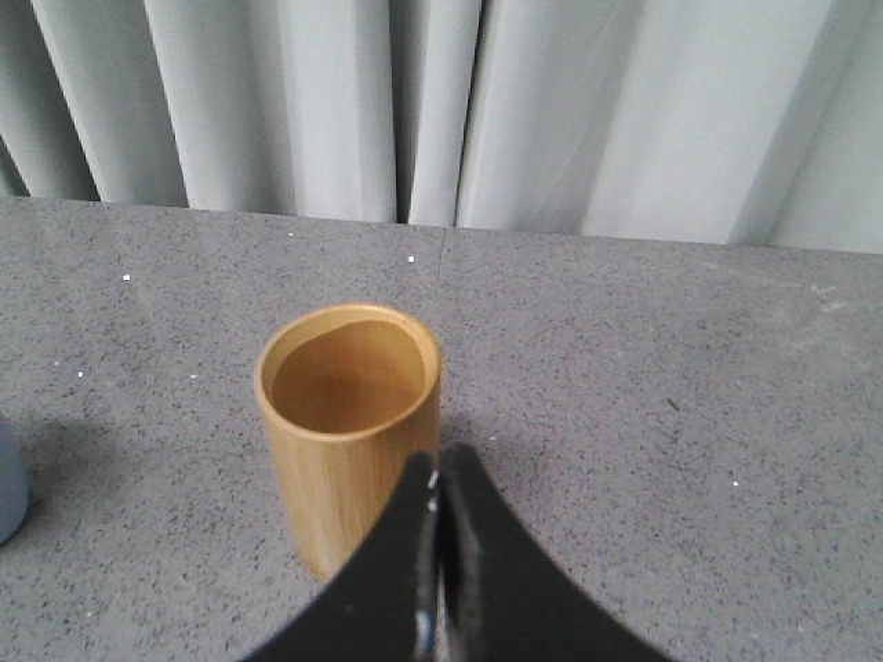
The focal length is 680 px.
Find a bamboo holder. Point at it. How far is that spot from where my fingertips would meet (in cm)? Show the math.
Where the fingertips would meet: at (454, 501), depth ≈ 11.7 cm
Bamboo holder: at (348, 375), depth ≈ 34.2 cm
Forward = object depth - fingertip depth = 34.2 - 11.7 = 22.5 cm
Right of the fingertips ≈ -4.8 cm
Down from the fingertips ≈ -0.1 cm
Straight-line distance = √(forward² + right² + down²) = √(22.5² + (-4.8)² + (-0.1)²) = 23.0 cm
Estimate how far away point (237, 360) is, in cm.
47.1
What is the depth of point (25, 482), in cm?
37.2
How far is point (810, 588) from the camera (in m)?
0.358
